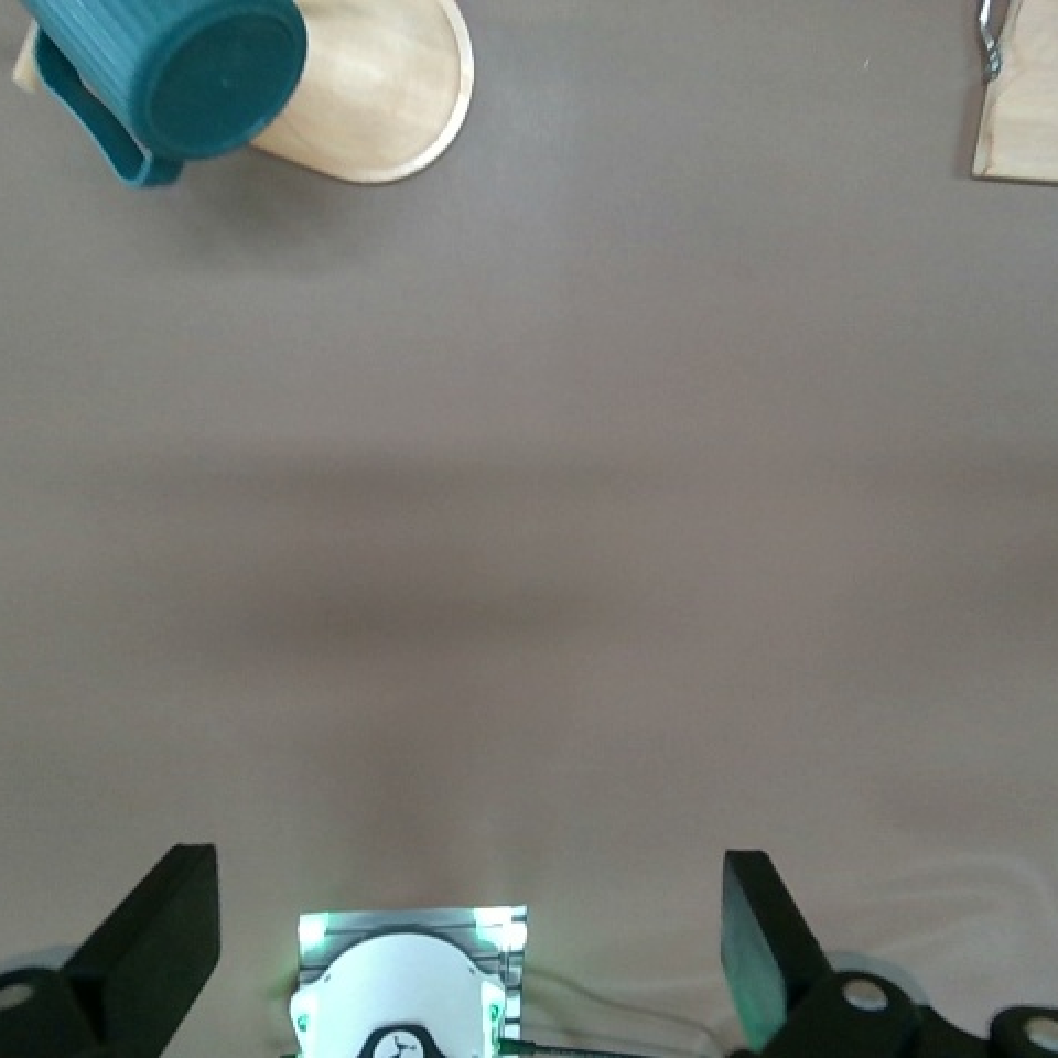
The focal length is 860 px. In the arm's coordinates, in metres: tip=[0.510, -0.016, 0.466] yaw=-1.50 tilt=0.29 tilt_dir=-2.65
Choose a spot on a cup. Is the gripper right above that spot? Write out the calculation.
Cup: pixel (170, 78)
Where the gripper would land: (432, 403)
Gap right in the picture ≈ -0.085 m
Gap up in the picture ≈ 0.166 m
Picture right, in the arm's axes = (cos(yaw), sin(yaw)) = (cos(-1.50), sin(-1.50)) = (0.071, -0.997)
Picture up, in the arm's axes = (-sin(yaw), cos(yaw)) = (0.997, 0.071)
Move = gap right × picture right + gap up × picture up = -0.085 × (0.071, -0.997) + 0.166 × (0.997, 0.071) = (0.159, 0.097) m
Goal = tip + move = (0.510, -0.016) + (0.159, 0.097) = (0.669, 0.081) m
Length of the move = √(0.159² + 0.097²) = 0.186 m
Lined up (within 0.02 m)? 0.186 ≥ 0.02, so no
